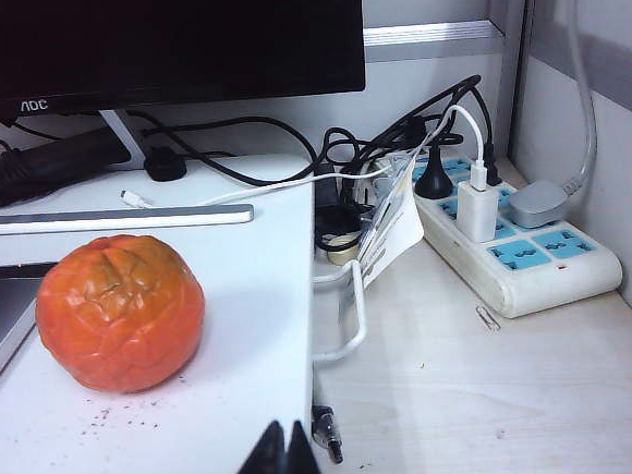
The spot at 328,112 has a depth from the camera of 589 mm.
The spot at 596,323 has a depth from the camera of 342 mm.
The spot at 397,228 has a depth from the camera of 350 mm.
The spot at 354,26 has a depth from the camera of 378 mm.
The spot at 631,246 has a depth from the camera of 352 mm.
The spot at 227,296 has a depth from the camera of 313 mm.
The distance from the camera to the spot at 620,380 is 296 mm.
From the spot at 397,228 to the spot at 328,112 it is 281 mm.
